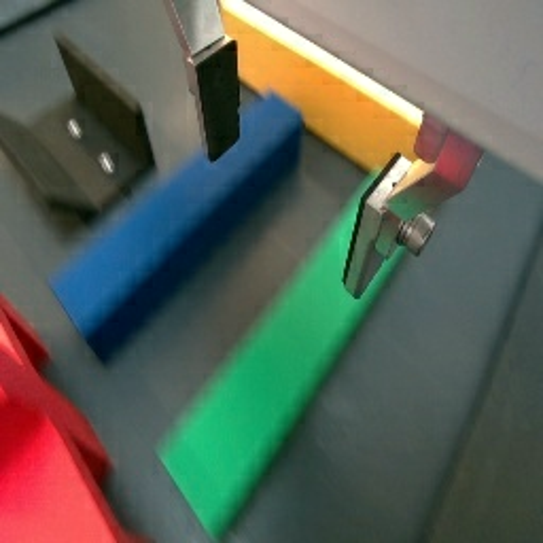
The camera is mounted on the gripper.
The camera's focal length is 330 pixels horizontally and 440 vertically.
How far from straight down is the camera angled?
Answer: 34 deg
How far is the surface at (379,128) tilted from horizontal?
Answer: 90 deg
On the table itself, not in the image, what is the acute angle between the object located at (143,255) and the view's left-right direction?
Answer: 47 deg
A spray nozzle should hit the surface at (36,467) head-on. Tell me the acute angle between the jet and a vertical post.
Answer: 5 deg
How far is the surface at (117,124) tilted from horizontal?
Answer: 86 deg
